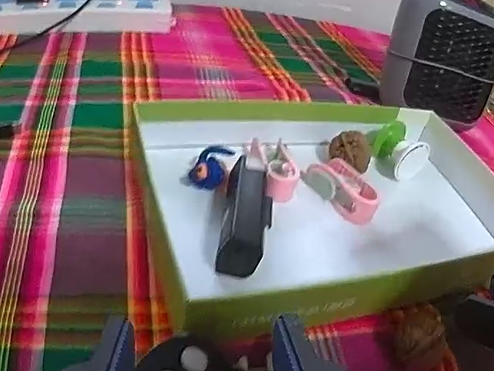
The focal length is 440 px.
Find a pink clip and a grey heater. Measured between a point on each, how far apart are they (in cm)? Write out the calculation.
Pink clip: at (353, 198), depth ≈ 24.4 cm
Grey heater: at (448, 38), depth ≈ 30.7 cm
Offset in the image plane ≈ 18.5 cm
Depth offset = 30.7 − 24.4 = 6.3 cm
Total distance = √(offset in the image plane² + depth offset²) = √(18.5² + 6.3²) = 19.5 cm
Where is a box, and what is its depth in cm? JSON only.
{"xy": [441, 230], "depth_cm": 26.2}
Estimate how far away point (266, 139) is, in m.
0.294
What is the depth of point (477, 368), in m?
0.187
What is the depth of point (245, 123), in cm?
28.1
